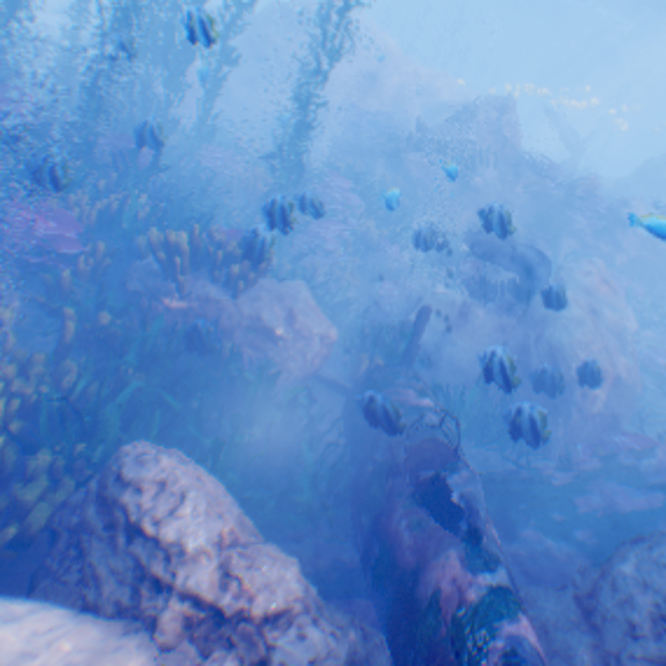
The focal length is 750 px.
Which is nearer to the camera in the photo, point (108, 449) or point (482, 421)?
point (108, 449)

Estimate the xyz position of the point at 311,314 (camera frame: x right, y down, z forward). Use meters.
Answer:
(-0.26, -0.39, 12.45)

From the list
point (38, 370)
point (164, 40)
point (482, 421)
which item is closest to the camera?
point (38, 370)

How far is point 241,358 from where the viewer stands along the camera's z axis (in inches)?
455

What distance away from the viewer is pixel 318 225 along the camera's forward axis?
58.8 ft

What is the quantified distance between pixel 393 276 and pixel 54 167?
34.1 ft

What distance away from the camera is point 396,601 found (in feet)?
22.9

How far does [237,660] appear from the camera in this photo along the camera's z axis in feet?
20.7

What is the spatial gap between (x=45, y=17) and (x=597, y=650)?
36.8 metres

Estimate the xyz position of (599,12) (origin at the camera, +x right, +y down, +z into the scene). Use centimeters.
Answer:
(2232, -2686, 5661)

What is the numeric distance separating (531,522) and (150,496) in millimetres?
4823

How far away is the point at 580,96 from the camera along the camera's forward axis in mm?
60544

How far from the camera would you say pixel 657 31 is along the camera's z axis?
53.6 m

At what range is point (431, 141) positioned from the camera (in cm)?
2272

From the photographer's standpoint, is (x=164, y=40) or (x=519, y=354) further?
(x=164, y=40)

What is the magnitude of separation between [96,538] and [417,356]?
8781 mm

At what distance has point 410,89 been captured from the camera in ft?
98.5

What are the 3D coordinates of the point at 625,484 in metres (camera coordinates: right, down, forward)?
(3.94, 1.98, 10.10)

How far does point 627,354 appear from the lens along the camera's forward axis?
14.9m

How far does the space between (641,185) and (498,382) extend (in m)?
28.6

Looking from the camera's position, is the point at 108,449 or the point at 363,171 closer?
the point at 108,449

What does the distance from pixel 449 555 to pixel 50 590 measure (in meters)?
3.29

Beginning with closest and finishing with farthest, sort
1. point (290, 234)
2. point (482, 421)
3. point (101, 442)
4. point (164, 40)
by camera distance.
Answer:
point (101, 442)
point (482, 421)
point (290, 234)
point (164, 40)
